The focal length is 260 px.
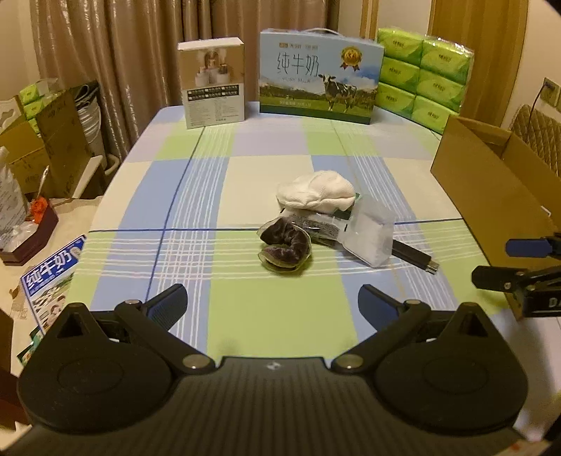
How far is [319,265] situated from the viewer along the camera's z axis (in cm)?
30.7

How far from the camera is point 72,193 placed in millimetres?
889

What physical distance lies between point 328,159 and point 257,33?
3.643 ft

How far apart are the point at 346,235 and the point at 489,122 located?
0.965m

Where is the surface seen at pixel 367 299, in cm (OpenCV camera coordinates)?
(4.8, 3.8, 12.3)

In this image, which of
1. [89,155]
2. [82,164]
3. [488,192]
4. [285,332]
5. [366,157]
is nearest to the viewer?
[285,332]

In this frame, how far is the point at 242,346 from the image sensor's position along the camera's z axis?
234 millimetres

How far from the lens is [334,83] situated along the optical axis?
527 millimetres

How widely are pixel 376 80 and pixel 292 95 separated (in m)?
0.202

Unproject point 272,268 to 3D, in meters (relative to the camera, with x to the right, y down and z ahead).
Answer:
(-0.001, 0.052, 0.302)

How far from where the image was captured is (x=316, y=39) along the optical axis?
1.504ft

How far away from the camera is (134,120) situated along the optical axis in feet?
4.411

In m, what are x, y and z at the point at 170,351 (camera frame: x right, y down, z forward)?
(-0.029, 0.036, 0.063)

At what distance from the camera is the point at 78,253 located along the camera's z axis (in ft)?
1.660

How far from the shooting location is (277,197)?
35.3 centimetres

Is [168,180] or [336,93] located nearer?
[168,180]

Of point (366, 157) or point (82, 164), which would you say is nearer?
point (366, 157)

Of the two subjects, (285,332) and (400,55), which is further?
(400,55)

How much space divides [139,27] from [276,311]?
5.081ft

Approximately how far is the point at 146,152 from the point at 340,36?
494 mm

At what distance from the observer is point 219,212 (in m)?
0.364

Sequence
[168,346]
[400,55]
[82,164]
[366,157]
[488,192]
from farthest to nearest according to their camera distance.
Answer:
[82,164] > [400,55] > [366,157] > [488,192] > [168,346]

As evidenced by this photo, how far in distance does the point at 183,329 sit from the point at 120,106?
1.534 m
